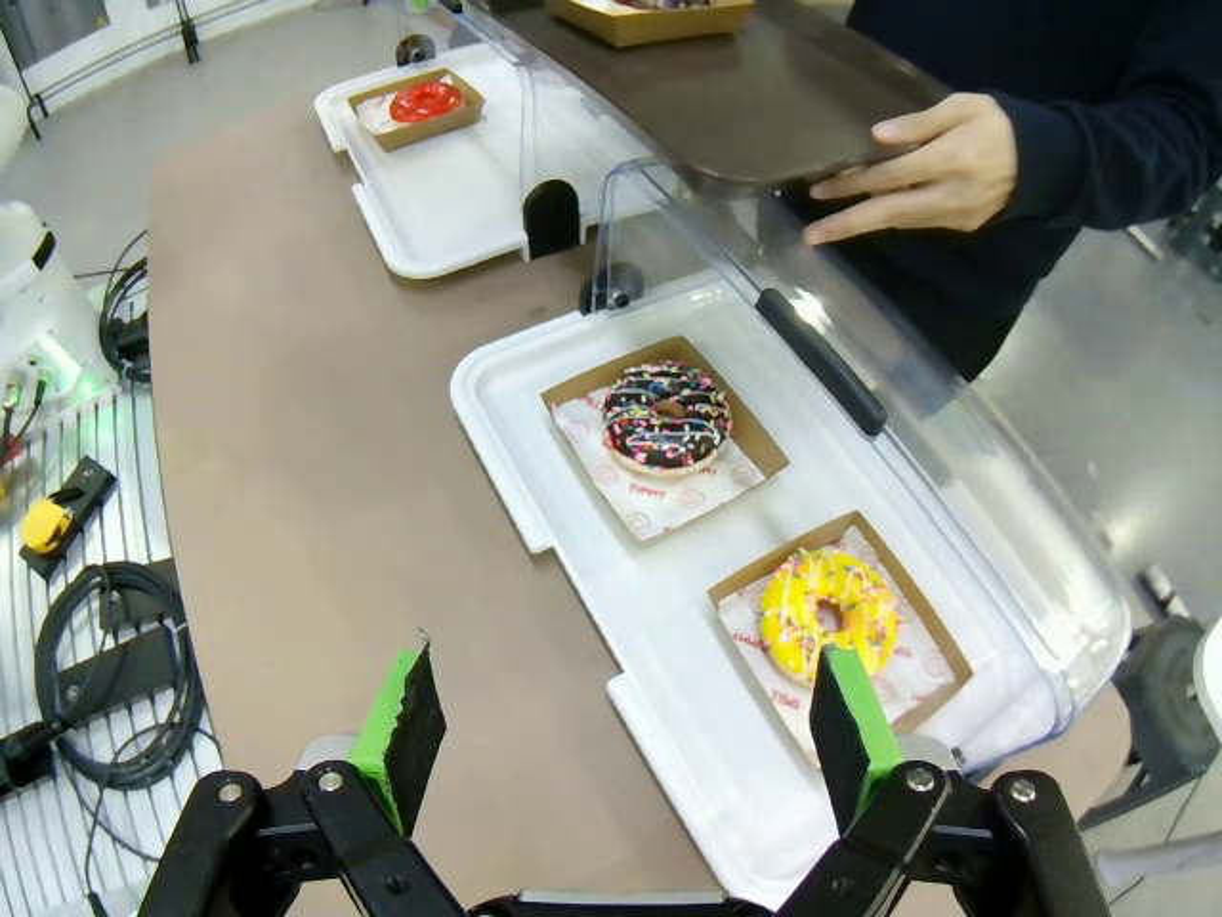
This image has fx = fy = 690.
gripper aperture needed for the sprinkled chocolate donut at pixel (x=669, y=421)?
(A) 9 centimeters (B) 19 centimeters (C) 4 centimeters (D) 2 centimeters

A

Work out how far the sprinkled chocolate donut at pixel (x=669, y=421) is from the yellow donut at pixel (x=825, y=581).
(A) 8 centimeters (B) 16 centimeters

B

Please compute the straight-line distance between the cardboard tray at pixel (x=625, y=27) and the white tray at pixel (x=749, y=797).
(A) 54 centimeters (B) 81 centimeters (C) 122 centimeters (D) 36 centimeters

A

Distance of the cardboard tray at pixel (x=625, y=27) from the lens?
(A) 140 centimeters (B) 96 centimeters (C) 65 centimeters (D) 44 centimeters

D

